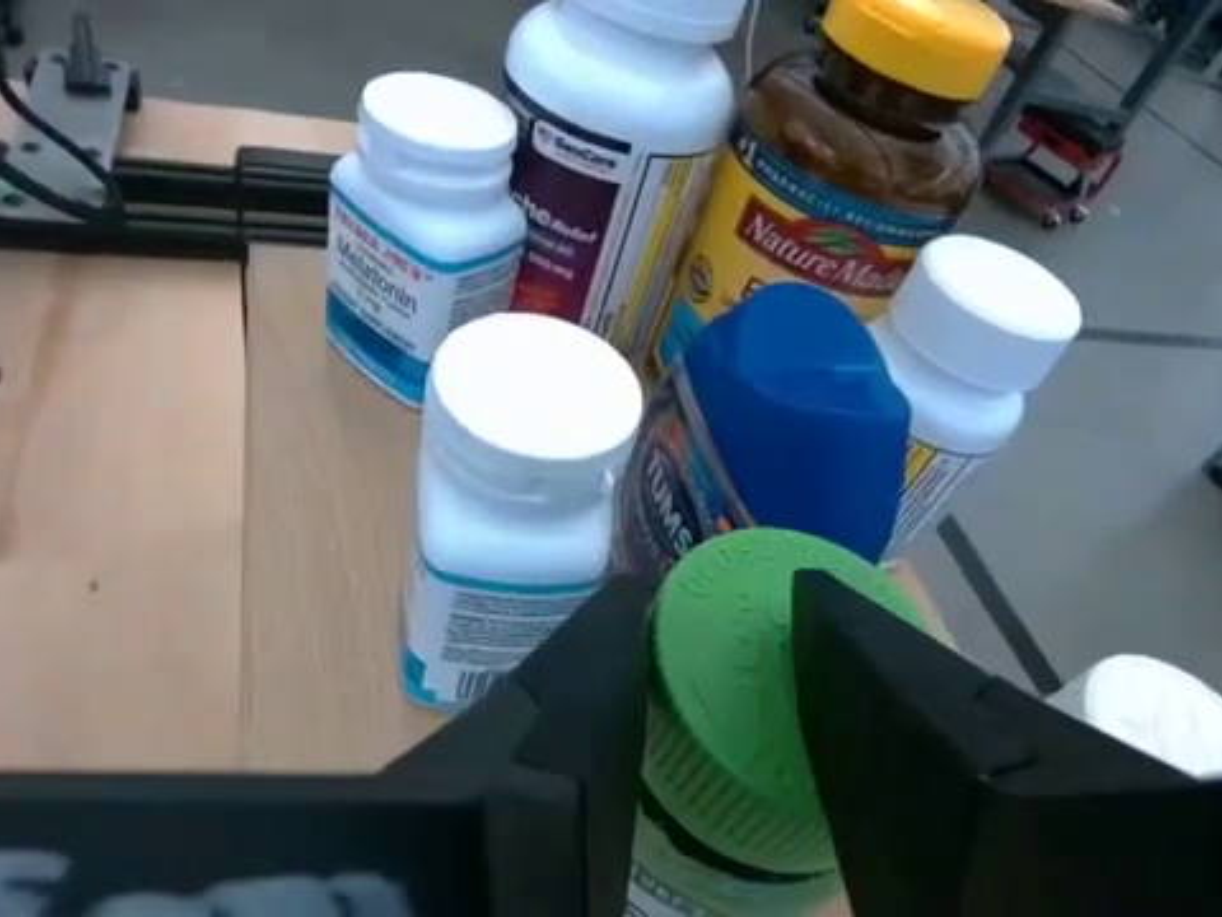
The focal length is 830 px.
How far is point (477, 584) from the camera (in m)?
0.154
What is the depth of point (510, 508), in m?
0.148
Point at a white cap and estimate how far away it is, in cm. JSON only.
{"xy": [983, 314], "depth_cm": 19.4}
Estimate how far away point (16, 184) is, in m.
0.443
